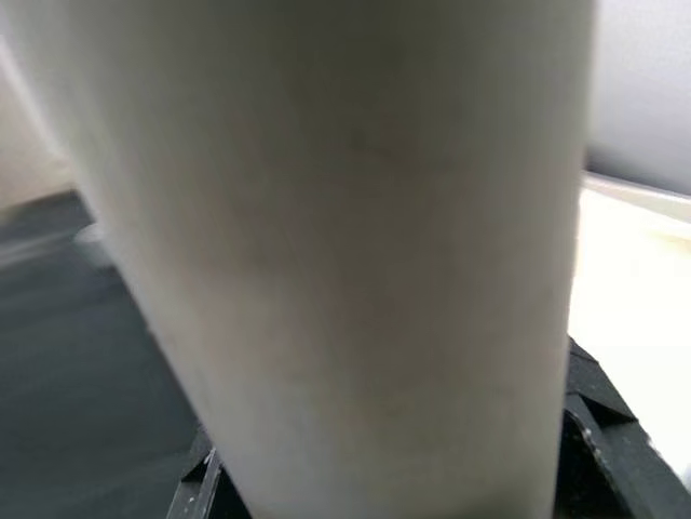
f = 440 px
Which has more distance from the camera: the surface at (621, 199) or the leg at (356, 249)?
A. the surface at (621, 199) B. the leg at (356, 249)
A
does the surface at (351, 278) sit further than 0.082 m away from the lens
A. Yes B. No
B
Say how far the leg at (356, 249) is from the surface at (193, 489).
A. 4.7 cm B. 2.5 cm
A
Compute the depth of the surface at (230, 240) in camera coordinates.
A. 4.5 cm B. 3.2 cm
A
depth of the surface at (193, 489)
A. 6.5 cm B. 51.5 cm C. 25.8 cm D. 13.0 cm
A
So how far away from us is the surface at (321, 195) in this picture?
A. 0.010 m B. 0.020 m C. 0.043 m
C
